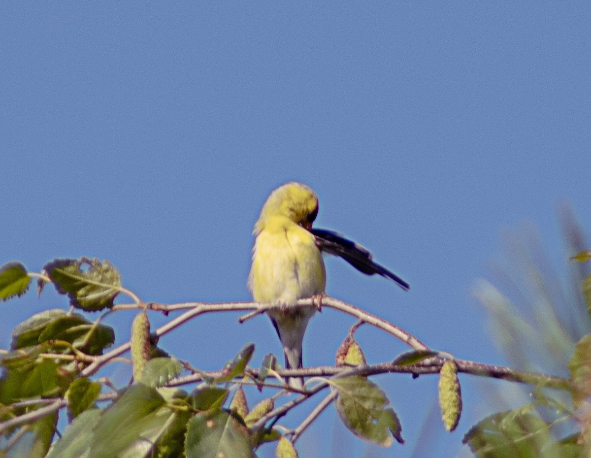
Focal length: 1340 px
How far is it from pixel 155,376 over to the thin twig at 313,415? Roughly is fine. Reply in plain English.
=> The distance is about 10 cm.
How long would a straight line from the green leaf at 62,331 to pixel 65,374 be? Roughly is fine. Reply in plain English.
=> About 4 cm, straight-line.
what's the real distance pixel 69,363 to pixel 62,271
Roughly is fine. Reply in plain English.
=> The distance is about 6 cm.
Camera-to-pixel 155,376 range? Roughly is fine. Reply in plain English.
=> It's 68 cm away.
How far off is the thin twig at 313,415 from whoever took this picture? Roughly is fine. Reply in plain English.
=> Estimated at 73 cm.
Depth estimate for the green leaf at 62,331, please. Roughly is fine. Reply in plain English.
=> Estimated at 78 cm.
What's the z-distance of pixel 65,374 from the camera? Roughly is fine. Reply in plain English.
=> It's about 75 cm away.
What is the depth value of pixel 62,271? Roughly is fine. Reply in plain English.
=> It's about 80 cm away.
